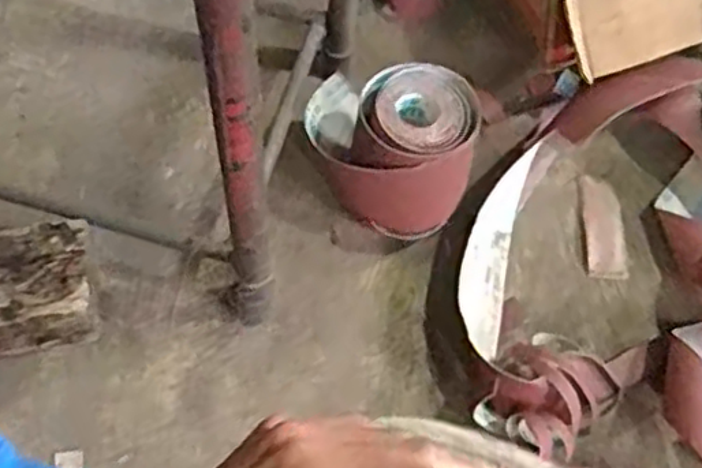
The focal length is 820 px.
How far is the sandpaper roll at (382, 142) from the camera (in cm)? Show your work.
Edges: (302, 123), (484, 123)
Actual size ~ 14.8 cm
Size in the image = 484 - 302 = 182 px
Depth = focal length * actual size / size in the image = 820 * 14.8 / 182 = 66.7 cm
